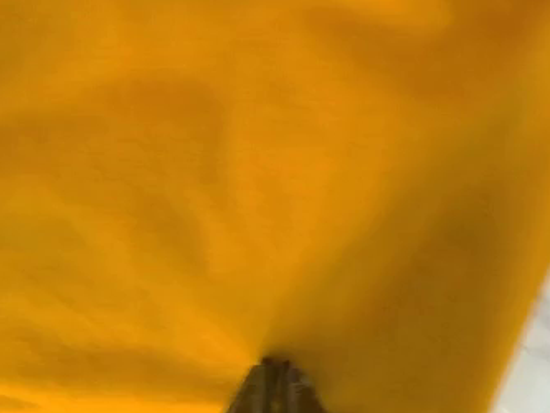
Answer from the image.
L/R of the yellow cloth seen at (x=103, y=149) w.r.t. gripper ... left
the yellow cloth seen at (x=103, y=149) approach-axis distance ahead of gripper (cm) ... 3
